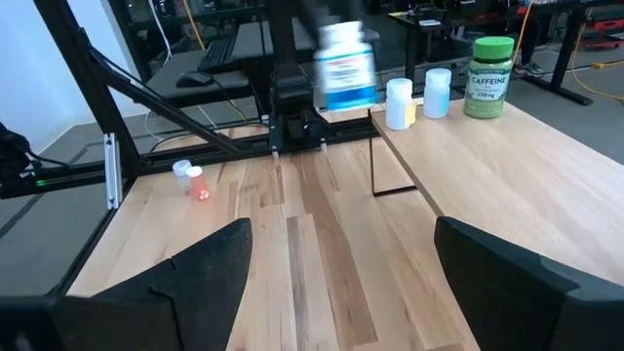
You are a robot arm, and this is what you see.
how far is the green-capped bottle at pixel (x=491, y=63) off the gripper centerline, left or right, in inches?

It comes to 7.9 inches right.

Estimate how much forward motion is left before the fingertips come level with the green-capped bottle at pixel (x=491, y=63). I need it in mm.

It's 308 millimetres.

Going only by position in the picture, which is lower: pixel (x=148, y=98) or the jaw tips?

The jaw tips are lower in the picture.

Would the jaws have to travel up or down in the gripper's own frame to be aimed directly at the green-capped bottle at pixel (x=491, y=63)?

It's up in the gripper's frame.

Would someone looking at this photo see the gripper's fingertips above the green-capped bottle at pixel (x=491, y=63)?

No.

